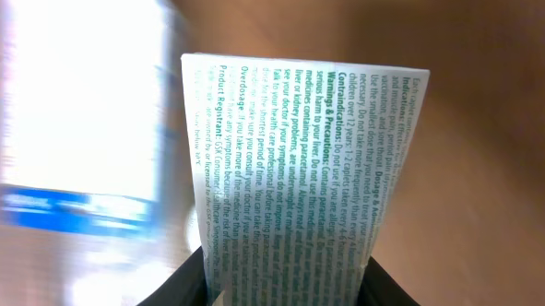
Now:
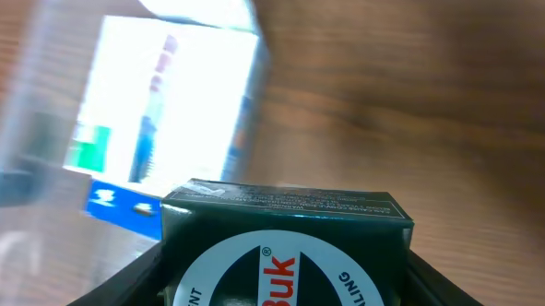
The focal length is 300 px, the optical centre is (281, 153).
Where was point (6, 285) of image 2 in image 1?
out of view
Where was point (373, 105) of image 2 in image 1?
hidden
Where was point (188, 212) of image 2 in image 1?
moved
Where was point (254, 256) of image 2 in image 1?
moved
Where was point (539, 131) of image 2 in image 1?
[444, 101]
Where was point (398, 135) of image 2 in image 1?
hidden
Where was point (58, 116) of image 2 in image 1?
out of view
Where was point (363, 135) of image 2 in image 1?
hidden
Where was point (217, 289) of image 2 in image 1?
moved
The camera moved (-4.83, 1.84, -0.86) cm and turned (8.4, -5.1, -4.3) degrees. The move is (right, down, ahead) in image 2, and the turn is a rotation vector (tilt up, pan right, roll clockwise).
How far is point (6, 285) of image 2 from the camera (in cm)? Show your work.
Same point in image 1: out of view, so can't triangulate
Estimated depth ≈ 27.9 cm
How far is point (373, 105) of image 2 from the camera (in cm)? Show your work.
Same point in image 1: hidden, so can't triangulate
Estimated depth ≈ 23.5 cm
